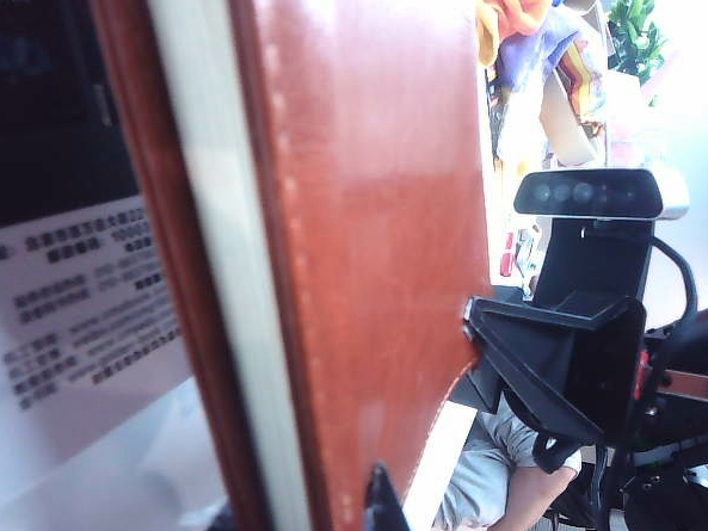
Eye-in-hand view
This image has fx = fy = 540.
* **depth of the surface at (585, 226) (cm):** 24.3
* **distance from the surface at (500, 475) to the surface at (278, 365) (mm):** 1659
